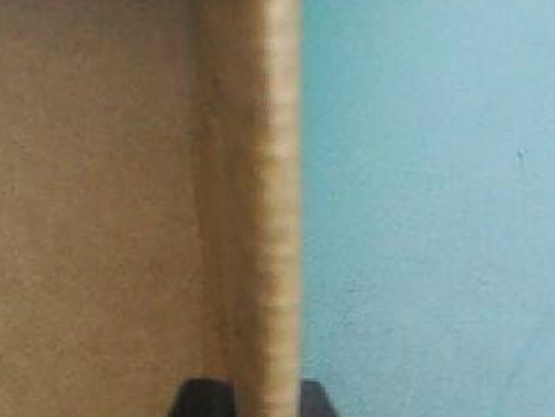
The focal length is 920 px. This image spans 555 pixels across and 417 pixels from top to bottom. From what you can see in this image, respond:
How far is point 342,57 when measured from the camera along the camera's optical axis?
536 mm

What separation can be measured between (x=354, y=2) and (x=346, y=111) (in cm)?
7.2

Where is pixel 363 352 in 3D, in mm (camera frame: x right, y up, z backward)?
(43, -72, -467)

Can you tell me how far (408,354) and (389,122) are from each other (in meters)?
0.132

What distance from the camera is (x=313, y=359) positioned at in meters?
0.468

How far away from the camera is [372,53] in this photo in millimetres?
533

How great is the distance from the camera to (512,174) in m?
0.493

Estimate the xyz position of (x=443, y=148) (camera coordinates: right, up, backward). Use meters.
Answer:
(0.090, 0.033, -0.505)

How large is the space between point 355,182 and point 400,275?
0.059 m

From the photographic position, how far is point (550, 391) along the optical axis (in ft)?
1.460

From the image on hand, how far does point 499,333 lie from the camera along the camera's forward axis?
460 millimetres

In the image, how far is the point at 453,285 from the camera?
0.474m

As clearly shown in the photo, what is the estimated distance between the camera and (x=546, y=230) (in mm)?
478

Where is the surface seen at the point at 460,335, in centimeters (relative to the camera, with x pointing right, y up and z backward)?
(9.1, -6.3, -46.3)

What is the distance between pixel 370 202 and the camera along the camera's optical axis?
499mm
